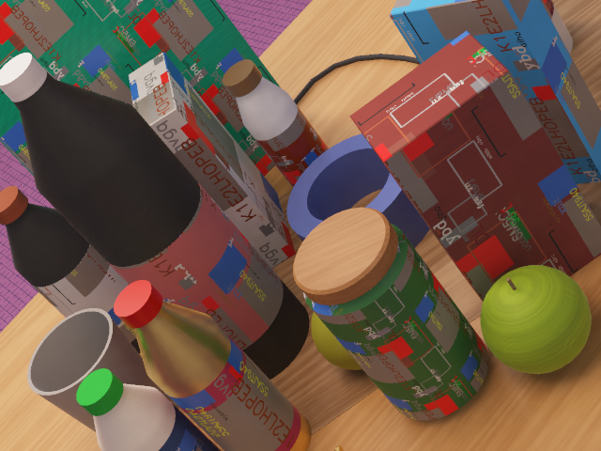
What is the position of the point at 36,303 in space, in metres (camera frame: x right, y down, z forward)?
(-0.256, 0.076, 1.238)

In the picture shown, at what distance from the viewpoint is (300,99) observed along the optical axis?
4.011 feet

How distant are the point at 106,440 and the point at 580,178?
0.39 meters

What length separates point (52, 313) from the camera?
121.2cm

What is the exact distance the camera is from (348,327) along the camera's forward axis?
80.5cm

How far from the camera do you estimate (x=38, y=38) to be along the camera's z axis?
3.337ft

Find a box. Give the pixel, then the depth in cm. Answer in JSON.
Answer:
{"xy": [480, 166], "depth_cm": 81.9}

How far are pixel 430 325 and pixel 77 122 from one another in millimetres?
268

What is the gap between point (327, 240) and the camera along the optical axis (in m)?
0.82

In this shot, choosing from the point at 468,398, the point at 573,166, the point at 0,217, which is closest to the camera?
the point at 468,398

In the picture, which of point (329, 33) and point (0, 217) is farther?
point (329, 33)

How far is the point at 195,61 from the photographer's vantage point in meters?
1.10

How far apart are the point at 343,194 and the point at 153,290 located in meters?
0.28

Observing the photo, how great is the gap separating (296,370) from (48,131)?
0.27m

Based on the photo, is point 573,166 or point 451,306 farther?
point 573,166

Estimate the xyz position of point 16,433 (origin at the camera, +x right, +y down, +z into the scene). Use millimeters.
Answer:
(-249, 182, 1117)

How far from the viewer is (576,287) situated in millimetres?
824

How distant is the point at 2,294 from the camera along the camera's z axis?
2822 mm
